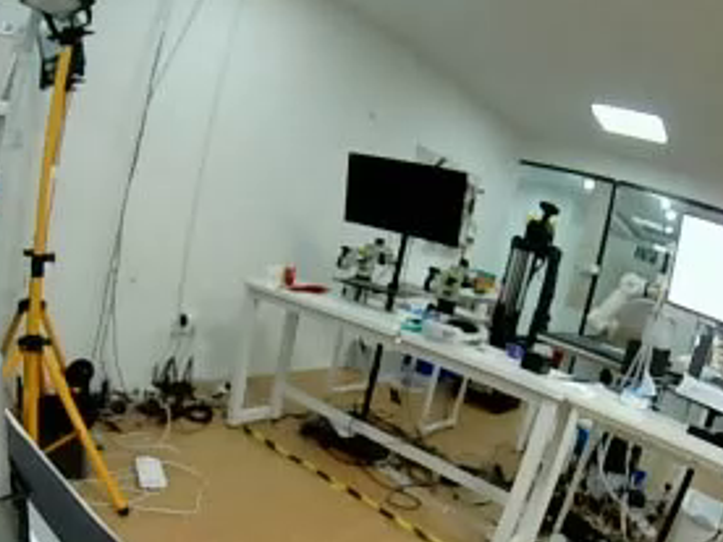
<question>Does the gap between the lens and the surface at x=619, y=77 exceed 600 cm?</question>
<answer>Nope.</answer>
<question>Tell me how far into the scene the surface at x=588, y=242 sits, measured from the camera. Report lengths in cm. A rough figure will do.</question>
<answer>About 557 cm from the camera.</answer>
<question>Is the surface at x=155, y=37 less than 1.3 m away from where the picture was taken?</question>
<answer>Nope.</answer>
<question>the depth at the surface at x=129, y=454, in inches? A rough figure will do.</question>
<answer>Approximately 83 in.</answer>
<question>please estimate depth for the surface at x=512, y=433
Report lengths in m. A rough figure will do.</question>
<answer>3.59 m.</answer>
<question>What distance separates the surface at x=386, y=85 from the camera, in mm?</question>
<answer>Roughly 4049 mm from the viewpoint.</answer>
